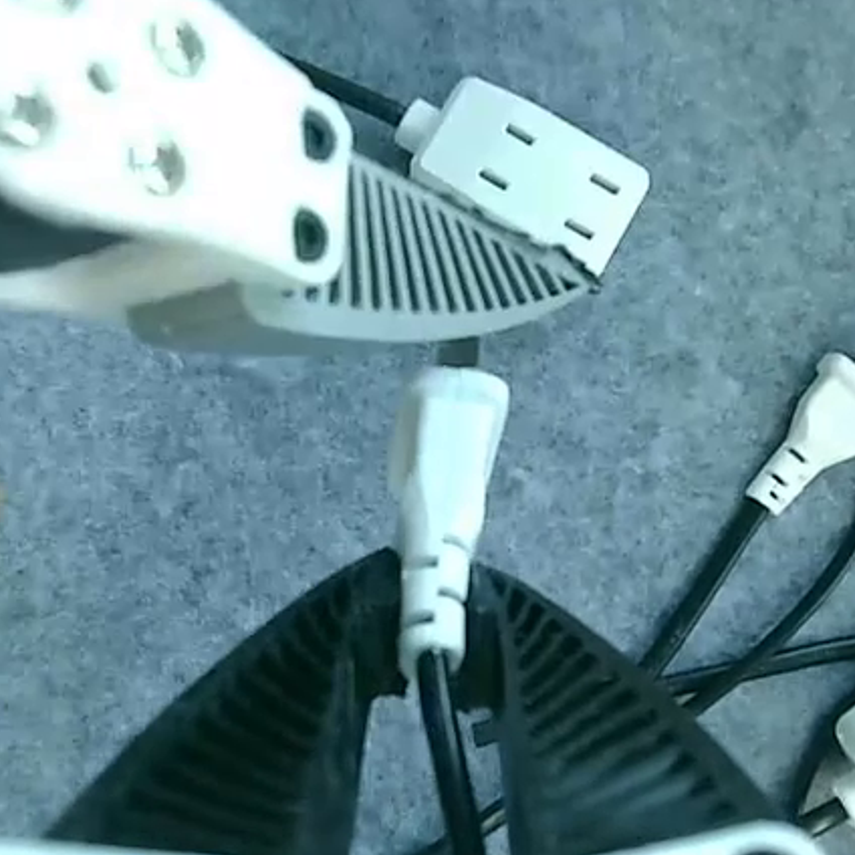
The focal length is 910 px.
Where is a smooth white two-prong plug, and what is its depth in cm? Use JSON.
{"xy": [845, 414], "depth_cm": 20.8}
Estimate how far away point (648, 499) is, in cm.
21.3
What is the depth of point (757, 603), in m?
0.213
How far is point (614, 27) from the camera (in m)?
0.224
